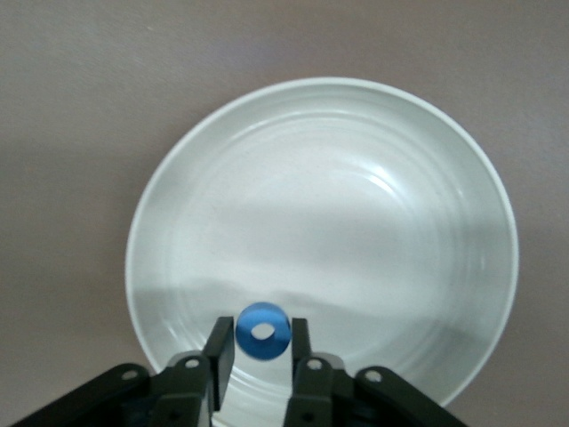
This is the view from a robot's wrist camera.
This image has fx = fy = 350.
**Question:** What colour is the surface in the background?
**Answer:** Brownish grey

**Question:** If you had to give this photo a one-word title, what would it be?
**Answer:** Gripping

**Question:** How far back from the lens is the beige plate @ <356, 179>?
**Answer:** It's roughly 18.3 cm from the lens.

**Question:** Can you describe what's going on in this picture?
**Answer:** A black gripper is reaching in from the bottom of the view, with a blue ring between its two fingers. Below it is a round, shiny white plate resting on a plain brownish-grey surface.

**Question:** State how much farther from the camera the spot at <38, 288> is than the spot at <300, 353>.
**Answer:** It's 6.5 cm deeper.

